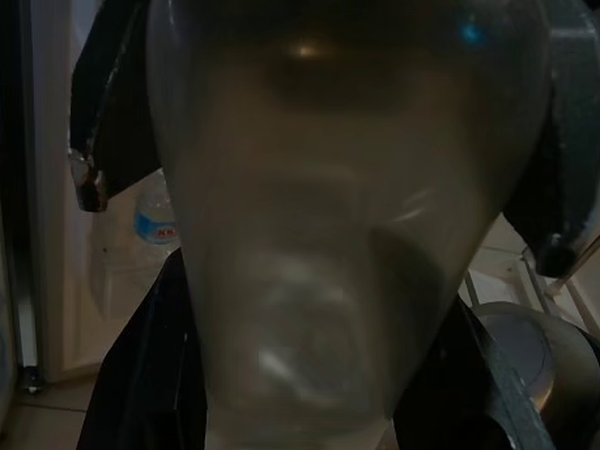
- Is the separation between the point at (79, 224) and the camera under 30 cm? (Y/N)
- N
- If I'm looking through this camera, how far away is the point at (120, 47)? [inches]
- The point at (120, 47) sits about 2.5 in away.
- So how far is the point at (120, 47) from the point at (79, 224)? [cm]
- About 55.7 cm, straight-line.
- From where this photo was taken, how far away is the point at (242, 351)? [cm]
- I'd estimate 7.3 cm.
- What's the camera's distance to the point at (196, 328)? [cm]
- I'd say 7.5 cm.
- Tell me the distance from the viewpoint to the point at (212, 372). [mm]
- Roughly 77 mm.
